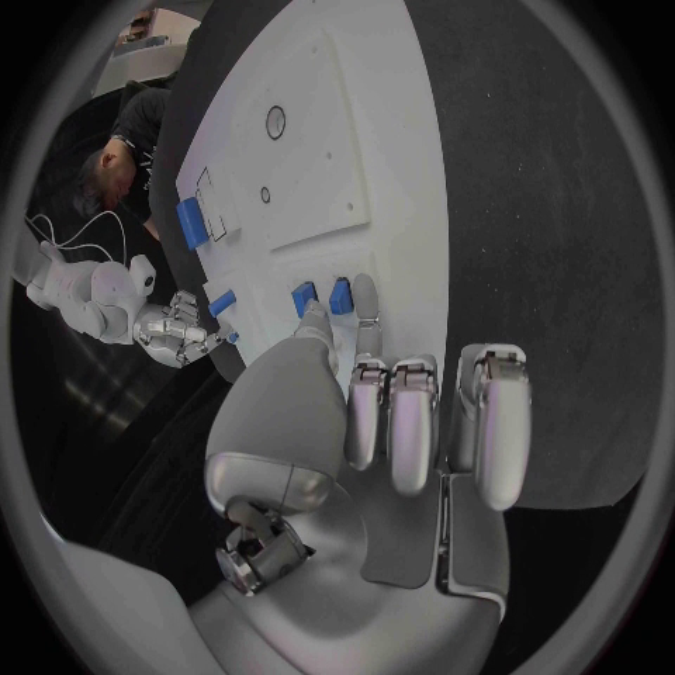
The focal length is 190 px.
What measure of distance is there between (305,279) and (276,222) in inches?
1.89

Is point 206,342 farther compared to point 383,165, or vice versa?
point 206,342

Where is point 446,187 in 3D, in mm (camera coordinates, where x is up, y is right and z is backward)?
(70, 61, -87)

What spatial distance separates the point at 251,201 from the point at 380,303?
0.149 metres

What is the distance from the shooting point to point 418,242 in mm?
109

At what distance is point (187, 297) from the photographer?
0.274 m

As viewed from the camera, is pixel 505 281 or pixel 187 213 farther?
pixel 187 213

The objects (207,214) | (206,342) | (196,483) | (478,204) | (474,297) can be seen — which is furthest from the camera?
(196,483)

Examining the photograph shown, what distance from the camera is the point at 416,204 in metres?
0.098

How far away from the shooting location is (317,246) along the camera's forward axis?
0.489 feet

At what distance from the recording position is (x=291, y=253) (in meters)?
0.167

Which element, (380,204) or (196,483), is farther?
(196,483)

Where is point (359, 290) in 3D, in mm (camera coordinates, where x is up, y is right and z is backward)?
(26, 13, -130)

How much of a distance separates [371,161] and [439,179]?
0.042 meters

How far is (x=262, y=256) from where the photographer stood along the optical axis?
0.189 meters

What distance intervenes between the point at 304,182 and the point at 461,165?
0.338 feet

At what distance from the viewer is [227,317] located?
0.923 ft

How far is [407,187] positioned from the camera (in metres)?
0.096

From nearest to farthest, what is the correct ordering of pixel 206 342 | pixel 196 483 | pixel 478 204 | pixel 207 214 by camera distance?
pixel 478 204
pixel 207 214
pixel 206 342
pixel 196 483

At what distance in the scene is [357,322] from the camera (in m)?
0.157

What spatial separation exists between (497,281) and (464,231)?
3.5 centimetres

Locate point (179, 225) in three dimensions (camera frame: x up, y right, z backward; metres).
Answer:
(0.193, -0.347, -0.296)

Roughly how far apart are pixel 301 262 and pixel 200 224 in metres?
0.194
